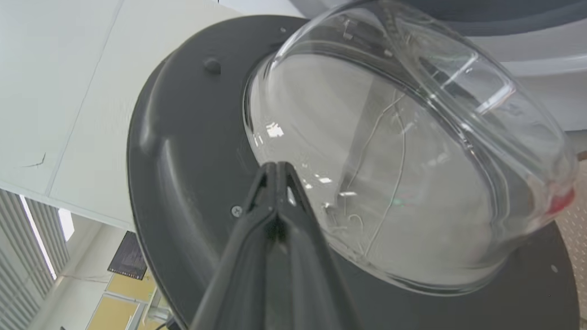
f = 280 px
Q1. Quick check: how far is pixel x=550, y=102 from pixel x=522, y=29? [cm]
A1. My estimate is 16.7 cm.

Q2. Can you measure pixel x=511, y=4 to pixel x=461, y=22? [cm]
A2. My estimate is 5.9 cm.

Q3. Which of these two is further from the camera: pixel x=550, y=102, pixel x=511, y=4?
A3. The farther one is pixel x=550, y=102.

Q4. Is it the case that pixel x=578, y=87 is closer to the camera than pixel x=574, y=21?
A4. Nope

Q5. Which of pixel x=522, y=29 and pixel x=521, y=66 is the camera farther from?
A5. The farther one is pixel x=521, y=66.

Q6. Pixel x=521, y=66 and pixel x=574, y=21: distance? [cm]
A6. That's roughly 9.7 cm.

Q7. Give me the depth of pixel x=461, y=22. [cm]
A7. Roughly 40.2 cm.

